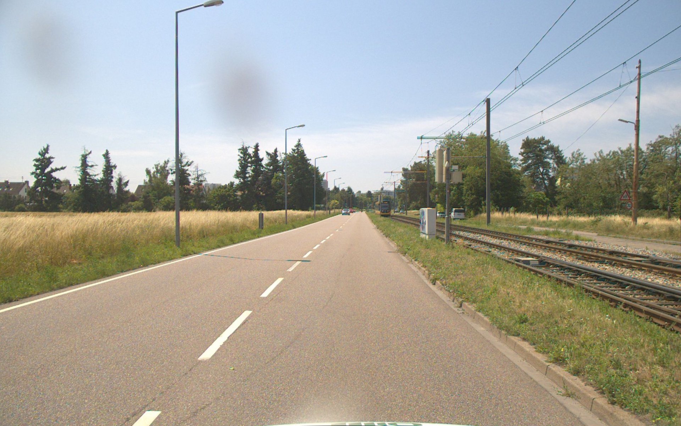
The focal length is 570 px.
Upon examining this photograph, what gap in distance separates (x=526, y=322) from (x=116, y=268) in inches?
416

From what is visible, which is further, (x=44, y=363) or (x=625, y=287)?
(x=625, y=287)

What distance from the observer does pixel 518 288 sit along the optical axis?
30.9 feet

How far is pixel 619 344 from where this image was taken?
5556 millimetres

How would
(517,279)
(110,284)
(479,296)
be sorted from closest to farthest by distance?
(479,296), (517,279), (110,284)

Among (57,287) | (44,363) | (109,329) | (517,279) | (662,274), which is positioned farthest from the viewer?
(662,274)

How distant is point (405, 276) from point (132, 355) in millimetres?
8543

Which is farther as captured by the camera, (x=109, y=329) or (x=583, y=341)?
(x=109, y=329)

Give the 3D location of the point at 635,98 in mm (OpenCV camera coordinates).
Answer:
(20794, -7706, 40139)

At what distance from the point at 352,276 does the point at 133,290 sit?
16.6 feet

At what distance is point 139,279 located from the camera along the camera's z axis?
12.6 meters

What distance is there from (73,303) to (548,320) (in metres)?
7.28

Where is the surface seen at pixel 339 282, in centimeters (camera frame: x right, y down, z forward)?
(-1, 146, 1266)

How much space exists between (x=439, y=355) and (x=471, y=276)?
5458 mm

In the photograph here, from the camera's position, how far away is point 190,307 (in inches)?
361

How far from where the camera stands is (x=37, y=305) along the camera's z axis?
362 inches

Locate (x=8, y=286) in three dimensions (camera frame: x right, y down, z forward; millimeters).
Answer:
(-5494, 1162, 9553)

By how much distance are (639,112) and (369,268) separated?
32.8 metres

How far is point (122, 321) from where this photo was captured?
7.89 meters

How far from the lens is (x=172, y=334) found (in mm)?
7137

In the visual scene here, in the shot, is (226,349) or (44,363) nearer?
(44,363)

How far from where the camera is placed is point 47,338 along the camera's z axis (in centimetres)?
686

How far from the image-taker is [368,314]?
28.5 ft
